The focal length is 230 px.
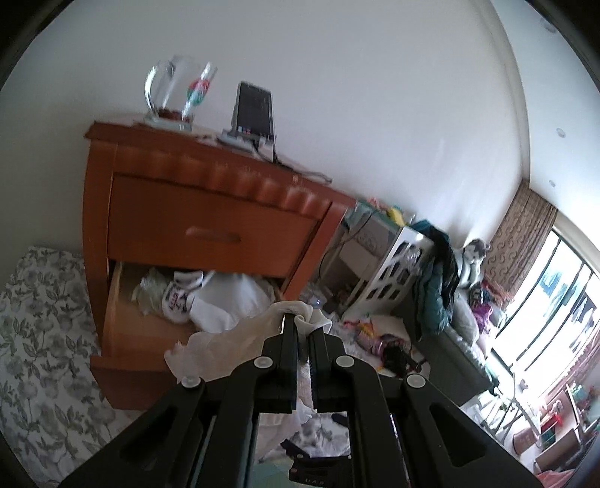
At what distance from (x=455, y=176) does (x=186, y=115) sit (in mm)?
1591

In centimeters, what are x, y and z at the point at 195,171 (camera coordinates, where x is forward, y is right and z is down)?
(28.6, -14.6, -12.2)

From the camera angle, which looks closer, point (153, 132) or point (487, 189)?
point (153, 132)

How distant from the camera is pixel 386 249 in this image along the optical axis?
0.846 m

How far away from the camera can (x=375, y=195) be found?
99.9cm

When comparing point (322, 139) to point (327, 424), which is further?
point (322, 139)

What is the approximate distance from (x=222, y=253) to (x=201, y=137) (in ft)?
0.667

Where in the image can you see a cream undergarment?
(240, 340)

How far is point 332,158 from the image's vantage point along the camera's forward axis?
31.36 inches

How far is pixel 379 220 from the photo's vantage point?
837mm

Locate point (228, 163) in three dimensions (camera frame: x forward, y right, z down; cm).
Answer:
(28.4, -9.5, -12.8)

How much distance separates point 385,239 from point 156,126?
2.643ft

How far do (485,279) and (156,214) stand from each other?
12.329ft

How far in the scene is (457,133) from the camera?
1.000 metres

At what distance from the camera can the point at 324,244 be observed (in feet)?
1.589

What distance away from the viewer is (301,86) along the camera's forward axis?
0.587m

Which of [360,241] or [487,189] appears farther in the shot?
[487,189]

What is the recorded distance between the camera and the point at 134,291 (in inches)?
13.76
